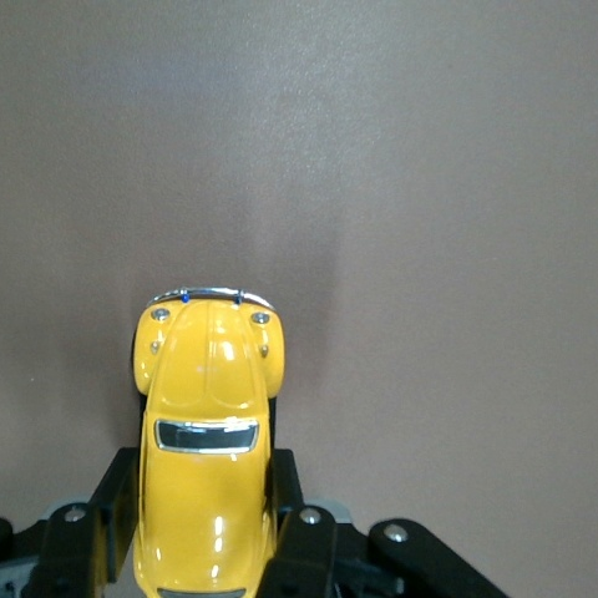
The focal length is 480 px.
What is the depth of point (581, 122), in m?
0.168
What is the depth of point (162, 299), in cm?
15.7
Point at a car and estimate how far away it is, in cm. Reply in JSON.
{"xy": [207, 436], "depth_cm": 13.4}
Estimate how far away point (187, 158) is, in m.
0.157
